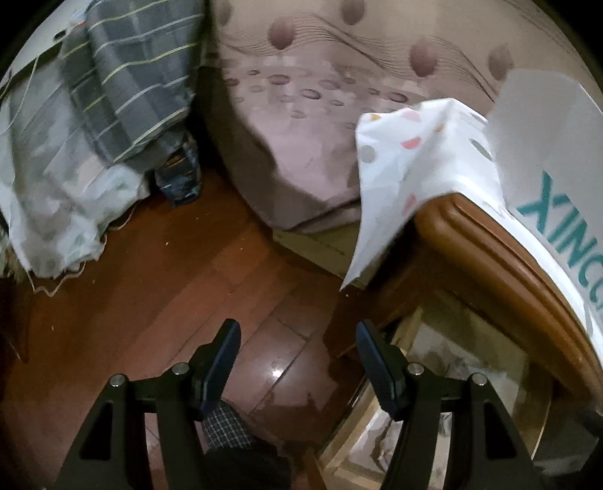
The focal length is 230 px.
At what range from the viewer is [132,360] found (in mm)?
440

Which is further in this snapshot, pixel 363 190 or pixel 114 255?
pixel 114 255

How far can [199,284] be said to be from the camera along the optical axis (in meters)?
0.56

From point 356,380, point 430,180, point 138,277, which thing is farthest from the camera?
point 138,277

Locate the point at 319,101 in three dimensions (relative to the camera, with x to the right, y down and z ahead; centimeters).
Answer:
(4.2, -31.8, 38.5)

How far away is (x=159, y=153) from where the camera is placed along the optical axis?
1.648 ft

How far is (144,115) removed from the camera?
15.63 inches

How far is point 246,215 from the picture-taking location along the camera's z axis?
2.272 feet

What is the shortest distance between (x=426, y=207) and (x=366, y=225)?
228mm

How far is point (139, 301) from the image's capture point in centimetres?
52.3

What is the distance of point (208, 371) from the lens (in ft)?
0.23

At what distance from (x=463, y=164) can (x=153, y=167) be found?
71.6cm

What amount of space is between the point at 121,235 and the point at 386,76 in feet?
2.87

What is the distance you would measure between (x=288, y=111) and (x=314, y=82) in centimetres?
8.5

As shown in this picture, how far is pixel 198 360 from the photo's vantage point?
76 millimetres

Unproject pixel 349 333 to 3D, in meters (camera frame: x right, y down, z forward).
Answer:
(0.124, 0.176, 0.528)

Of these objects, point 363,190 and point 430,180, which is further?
point 363,190
